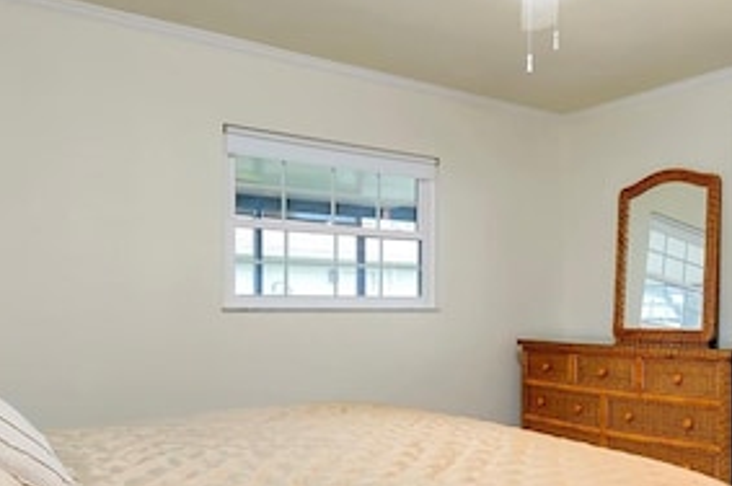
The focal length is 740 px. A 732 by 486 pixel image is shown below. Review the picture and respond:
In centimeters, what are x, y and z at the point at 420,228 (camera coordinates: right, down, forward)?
(35, -8, 440)

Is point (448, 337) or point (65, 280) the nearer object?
point (65, 280)

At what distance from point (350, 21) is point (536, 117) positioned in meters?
1.74

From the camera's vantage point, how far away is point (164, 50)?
3.73 meters

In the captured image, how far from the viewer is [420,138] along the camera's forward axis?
172 inches

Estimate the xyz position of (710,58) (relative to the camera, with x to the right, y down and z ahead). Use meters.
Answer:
(1.79, -0.97, 3.66)

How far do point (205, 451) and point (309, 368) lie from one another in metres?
1.94

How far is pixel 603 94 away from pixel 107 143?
271 cm

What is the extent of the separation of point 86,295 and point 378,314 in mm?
1434

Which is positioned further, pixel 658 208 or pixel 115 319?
pixel 658 208

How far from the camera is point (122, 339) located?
3.54 m

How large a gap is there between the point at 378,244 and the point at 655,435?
6.10 ft

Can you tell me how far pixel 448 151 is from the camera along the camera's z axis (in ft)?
14.7

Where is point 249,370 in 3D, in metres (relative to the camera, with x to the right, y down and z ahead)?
(-0.54, 0.64, 3.80)

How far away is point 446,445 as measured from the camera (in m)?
1.98

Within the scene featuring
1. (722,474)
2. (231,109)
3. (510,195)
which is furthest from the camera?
(510,195)

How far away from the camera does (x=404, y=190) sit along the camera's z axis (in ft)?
14.4

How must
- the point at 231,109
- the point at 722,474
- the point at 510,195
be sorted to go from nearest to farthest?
the point at 722,474, the point at 231,109, the point at 510,195

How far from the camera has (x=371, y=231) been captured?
14.0ft

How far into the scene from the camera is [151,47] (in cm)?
370

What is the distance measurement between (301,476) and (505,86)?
10.5 ft

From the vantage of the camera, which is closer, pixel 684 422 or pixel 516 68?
pixel 684 422

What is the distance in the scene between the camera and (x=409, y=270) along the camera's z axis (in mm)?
4373
